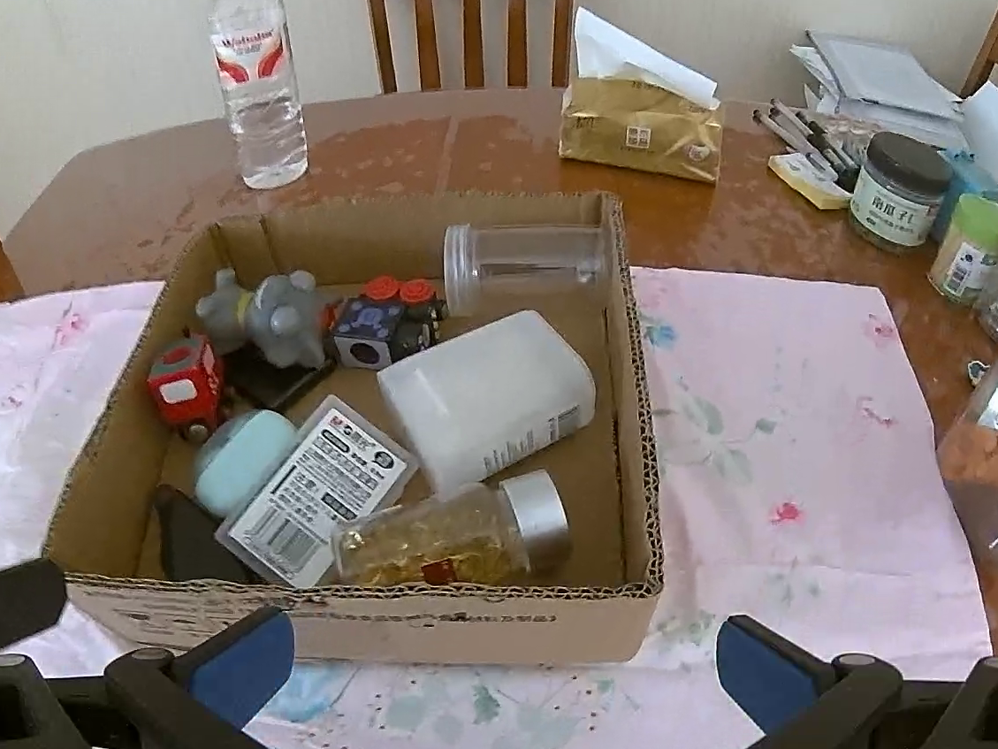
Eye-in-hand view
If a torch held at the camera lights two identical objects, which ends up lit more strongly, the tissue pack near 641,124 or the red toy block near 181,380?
the red toy block
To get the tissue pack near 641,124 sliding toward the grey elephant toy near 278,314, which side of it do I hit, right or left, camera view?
right
